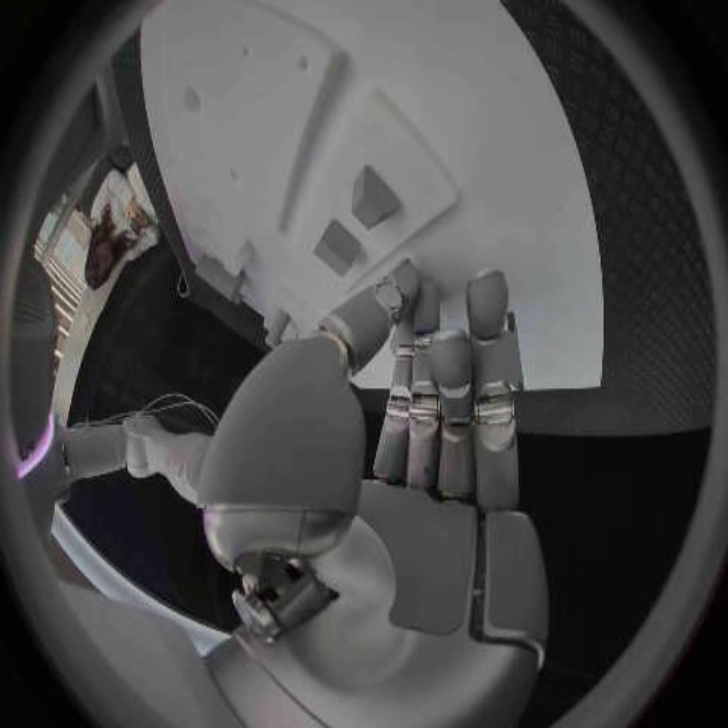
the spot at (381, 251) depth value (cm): 11.3
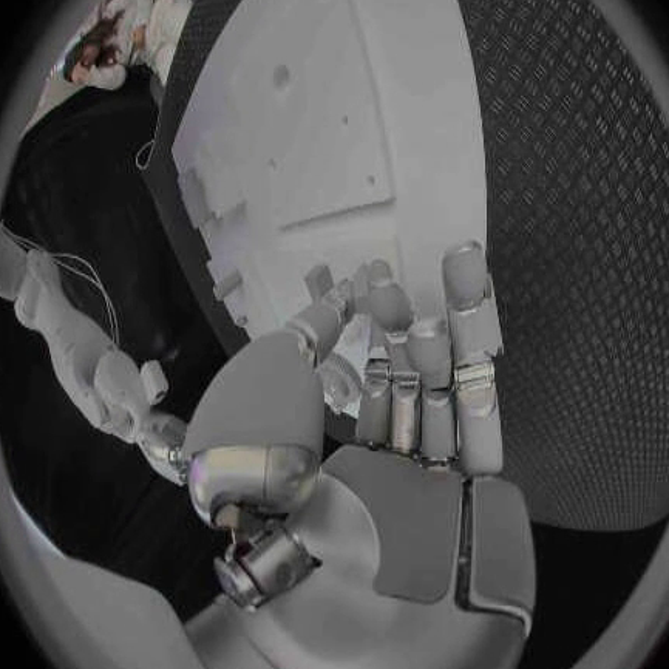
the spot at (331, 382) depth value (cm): 23.9
